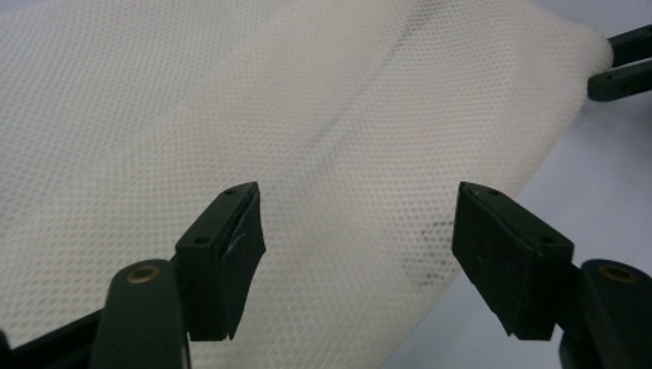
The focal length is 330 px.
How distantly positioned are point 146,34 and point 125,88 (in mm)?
44

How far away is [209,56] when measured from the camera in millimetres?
219

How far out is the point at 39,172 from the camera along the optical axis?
0.570ft

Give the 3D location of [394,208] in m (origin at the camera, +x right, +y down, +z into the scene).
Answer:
(0.036, 0.012, 0.177)

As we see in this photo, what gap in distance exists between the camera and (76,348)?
62mm

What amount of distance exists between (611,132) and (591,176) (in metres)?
0.051

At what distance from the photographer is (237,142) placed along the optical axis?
193 millimetres

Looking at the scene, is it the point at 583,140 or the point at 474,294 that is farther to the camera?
the point at 583,140

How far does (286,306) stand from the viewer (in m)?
0.152

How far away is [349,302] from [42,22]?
25.2 centimetres

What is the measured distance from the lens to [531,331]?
73mm

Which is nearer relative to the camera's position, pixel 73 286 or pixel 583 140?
pixel 73 286

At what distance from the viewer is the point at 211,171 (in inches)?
7.20

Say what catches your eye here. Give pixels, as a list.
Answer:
- mesh (231, 99)

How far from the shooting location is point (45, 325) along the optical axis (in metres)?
0.131

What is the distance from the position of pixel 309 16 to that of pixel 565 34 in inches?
6.78

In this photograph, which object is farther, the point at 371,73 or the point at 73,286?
the point at 371,73

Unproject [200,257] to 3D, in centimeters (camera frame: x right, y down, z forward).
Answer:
(-2.6, 1.5, 6.9)
